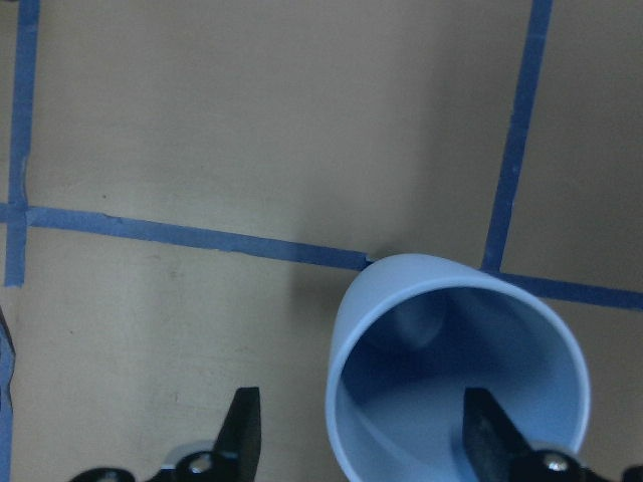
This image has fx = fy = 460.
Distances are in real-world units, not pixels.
The point at column 214, row 420 is how far from the point at column 241, row 148?
14.5 centimeters
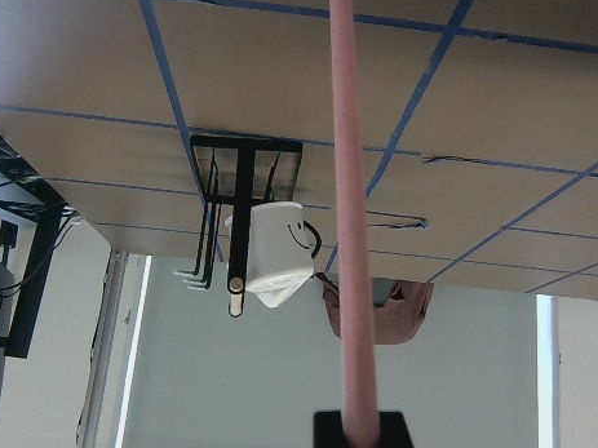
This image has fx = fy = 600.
The point at column 96, row 98 is how far from the point at column 91, row 385?
83.1 centimeters
